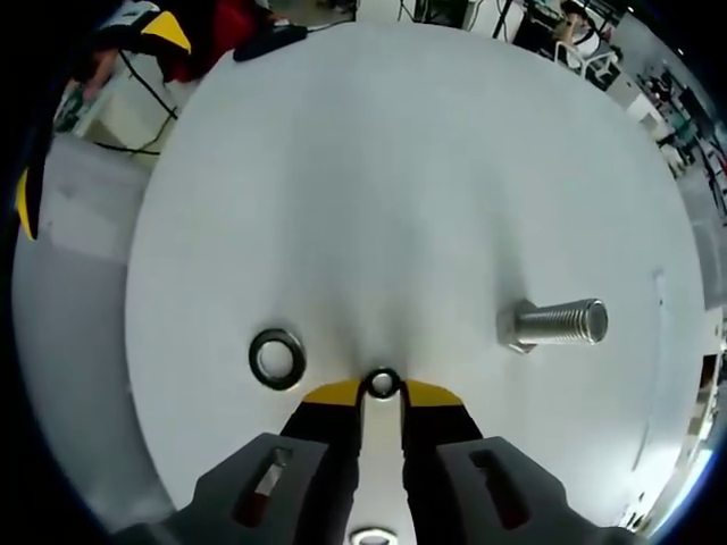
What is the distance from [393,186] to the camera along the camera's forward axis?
146mm

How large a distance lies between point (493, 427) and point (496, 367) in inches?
1.61

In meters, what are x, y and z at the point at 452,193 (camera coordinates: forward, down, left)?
(0.146, -0.055, -0.053)

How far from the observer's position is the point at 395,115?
6.32 inches

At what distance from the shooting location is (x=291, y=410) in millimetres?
118

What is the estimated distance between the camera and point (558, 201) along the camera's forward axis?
0.15m

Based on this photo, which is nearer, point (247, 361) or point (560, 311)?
point (560, 311)

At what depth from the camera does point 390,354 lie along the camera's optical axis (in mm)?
126

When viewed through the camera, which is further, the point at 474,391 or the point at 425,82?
the point at 425,82

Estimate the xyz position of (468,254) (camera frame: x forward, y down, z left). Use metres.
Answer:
(0.137, -0.014, -0.058)

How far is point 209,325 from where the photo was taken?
12.7cm

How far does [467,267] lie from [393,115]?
132 mm

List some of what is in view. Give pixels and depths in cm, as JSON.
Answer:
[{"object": "small washer", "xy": [383, 385], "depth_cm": 12.1}]

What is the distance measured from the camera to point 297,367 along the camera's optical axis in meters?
0.12

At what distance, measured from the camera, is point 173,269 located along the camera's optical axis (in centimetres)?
13.4

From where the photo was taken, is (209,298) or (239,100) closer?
(209,298)

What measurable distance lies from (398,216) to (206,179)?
15.6cm

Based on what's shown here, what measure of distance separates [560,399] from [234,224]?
0.26 m
